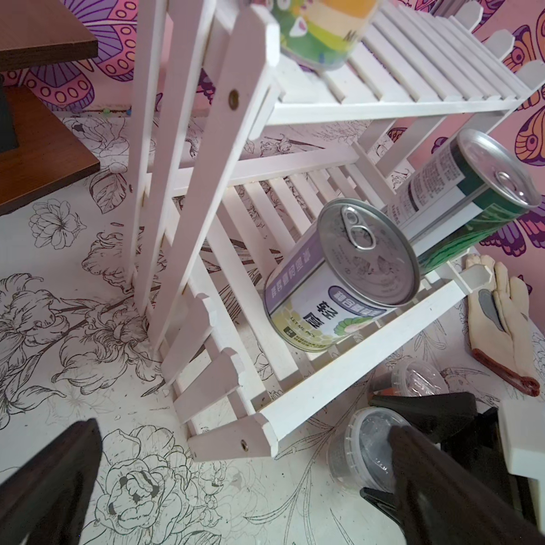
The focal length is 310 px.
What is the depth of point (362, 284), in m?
0.17
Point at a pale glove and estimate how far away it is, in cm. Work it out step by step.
Position in the image: (499, 330)
Opposite edges: (491, 257), (507, 381)
Size in the image = sqrt((507 - 491)^2 + (381 - 257)^2) = 125 px
Actual size ≈ 23.6 cm
Distance from the camera = focal length * actual size / size in the image = 310 * 23.6 / 125 = 58.5 cm
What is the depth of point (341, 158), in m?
0.36
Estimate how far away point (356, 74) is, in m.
0.15
